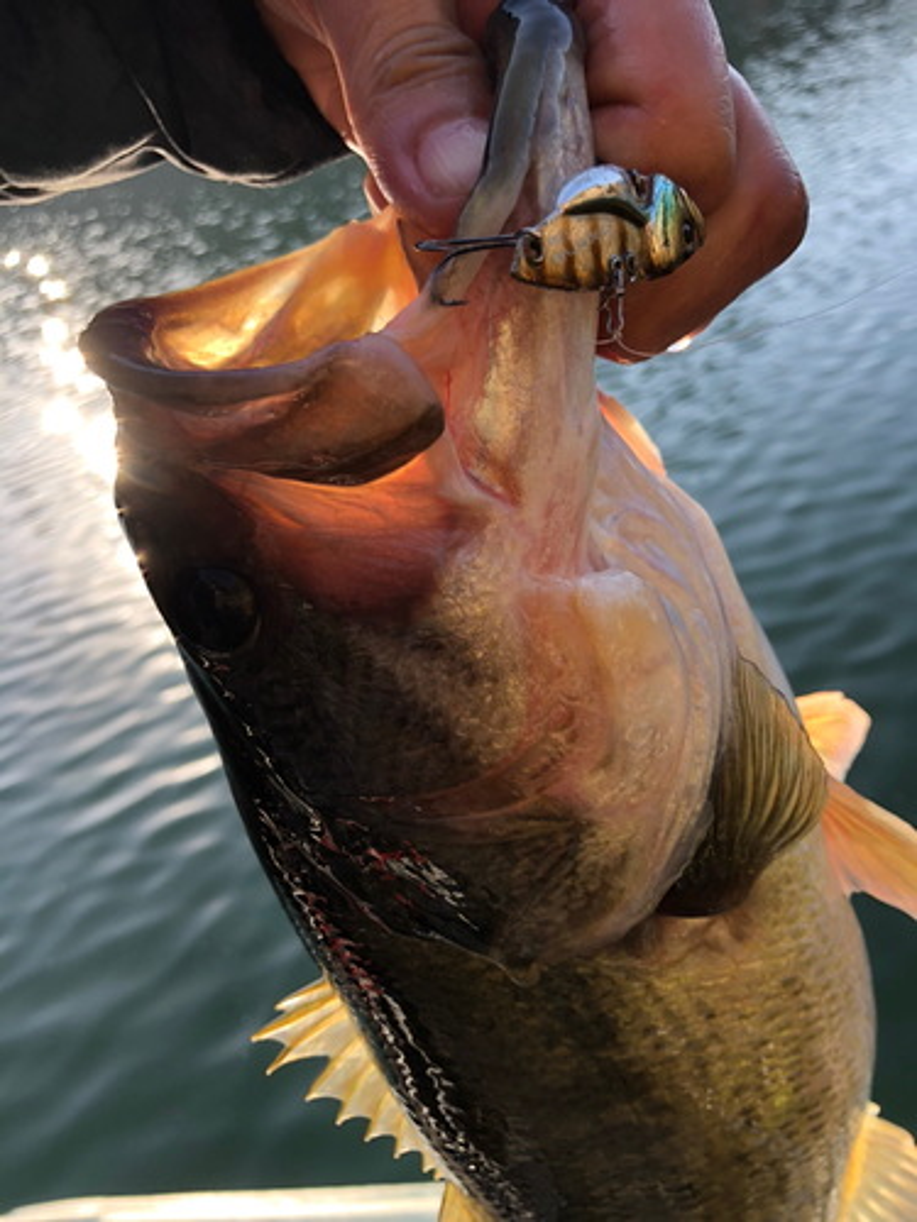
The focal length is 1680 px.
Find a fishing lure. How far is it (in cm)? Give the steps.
Pixel: (597, 235)
Endpoints: (438, 267), (700, 216)
Span in pixels = √((700 − 438)² + (267 − 216)²) = 267 px
Actual span ≈ 5.2 cm
Depth = focal length × actual span / span in pixels = 1680 × 5.2 / 267 = 32.7 cm
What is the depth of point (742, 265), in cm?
41.0
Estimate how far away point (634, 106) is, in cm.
35.6
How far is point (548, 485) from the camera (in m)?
0.362
